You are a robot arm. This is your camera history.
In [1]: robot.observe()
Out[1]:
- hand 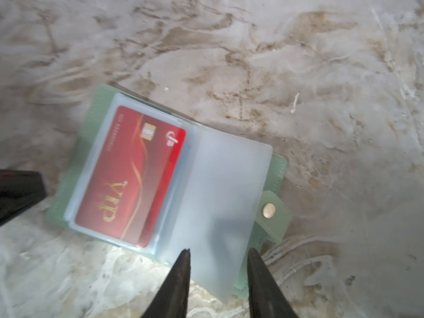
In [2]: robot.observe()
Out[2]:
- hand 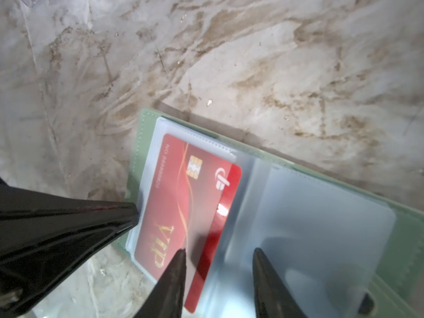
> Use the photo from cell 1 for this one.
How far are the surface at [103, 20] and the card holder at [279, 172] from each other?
roughly 189 millimeters
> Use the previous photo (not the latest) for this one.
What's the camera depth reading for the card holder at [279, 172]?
roughly 146 millimeters
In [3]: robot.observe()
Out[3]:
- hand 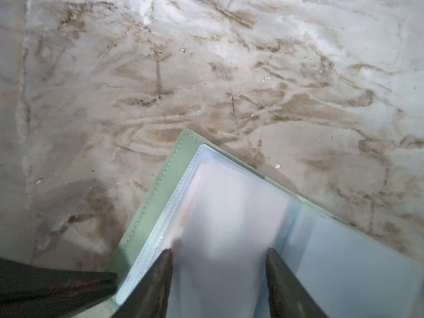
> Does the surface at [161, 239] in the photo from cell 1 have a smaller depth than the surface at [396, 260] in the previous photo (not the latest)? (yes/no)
no
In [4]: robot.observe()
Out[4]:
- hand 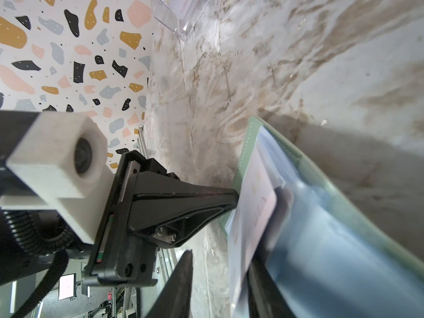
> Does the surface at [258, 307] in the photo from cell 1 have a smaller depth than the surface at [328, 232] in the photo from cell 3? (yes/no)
yes
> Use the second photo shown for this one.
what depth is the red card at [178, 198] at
roughly 108 millimeters
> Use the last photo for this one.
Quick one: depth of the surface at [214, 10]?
roughly 192 millimeters
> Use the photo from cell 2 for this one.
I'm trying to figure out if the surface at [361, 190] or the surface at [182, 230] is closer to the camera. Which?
the surface at [361, 190]
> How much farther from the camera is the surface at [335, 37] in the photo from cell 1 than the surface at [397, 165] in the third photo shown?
44 millimeters
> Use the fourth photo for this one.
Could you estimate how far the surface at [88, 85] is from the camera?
roughly 530 millimeters
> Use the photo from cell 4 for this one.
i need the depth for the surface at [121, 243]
roughly 122 millimeters
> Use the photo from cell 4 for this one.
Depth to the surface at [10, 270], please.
roughly 131 millimeters
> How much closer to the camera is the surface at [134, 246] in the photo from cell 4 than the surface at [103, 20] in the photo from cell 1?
21 millimeters
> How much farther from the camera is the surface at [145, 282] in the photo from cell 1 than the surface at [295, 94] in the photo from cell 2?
47 millimeters
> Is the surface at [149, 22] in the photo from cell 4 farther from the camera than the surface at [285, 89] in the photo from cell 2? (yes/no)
yes
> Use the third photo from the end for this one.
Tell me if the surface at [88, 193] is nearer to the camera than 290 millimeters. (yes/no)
yes
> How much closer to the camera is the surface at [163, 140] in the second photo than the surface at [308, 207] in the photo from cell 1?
30 millimeters
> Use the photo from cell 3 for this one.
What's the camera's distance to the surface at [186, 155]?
roughly 117 millimeters
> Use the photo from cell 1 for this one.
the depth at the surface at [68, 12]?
roughly 152 millimeters
